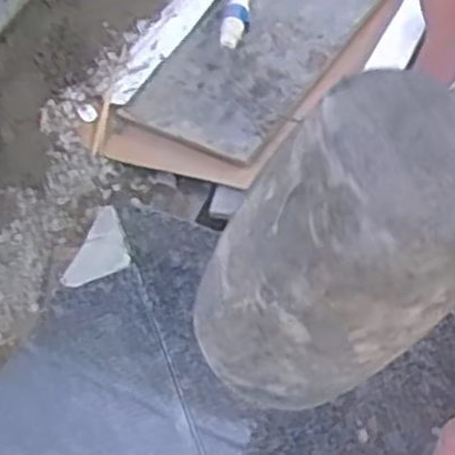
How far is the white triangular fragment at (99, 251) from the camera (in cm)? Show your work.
Opposite edges: (113, 206), (68, 287)
Real span ≈ 4.1 cm
Span in the image = sqrt((113 - 68)^2 + (287 - 206)^2) = 93 px
Focal length ≈ 780 px
Distance = focal length * real span / span in the image = 780 * 4.1 / 93 = 34.4 cm
